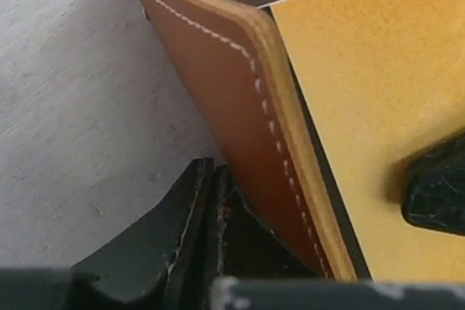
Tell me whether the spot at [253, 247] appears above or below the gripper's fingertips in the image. Below.
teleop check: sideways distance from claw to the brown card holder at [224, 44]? Right 0.4 cm.
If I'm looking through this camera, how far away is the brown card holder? 9.2 cm.
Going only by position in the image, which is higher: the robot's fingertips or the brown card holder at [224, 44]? The brown card holder at [224, 44].
